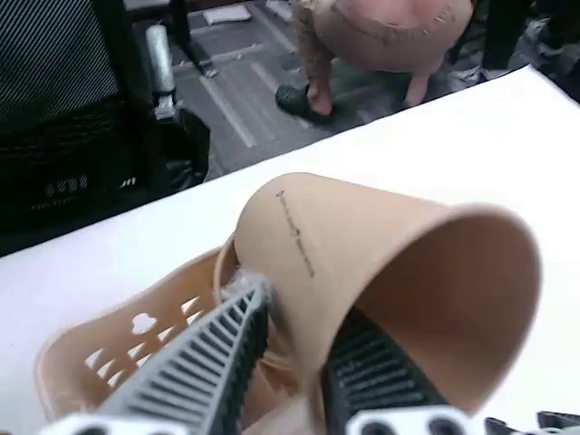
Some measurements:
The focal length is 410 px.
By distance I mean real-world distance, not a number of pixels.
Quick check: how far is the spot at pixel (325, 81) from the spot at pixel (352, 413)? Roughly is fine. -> about 1499 millimetres
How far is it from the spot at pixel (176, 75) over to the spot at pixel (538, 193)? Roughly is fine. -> about 1597 millimetres
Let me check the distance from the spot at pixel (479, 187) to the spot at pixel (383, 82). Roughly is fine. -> about 1449 millimetres
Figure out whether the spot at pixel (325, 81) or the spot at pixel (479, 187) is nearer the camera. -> the spot at pixel (479, 187)
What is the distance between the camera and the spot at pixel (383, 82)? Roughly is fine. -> about 1751 millimetres
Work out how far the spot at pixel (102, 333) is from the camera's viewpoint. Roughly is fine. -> about 177 millimetres
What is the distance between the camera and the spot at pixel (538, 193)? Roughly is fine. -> about 421 millimetres
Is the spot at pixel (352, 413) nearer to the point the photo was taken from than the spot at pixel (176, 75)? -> yes
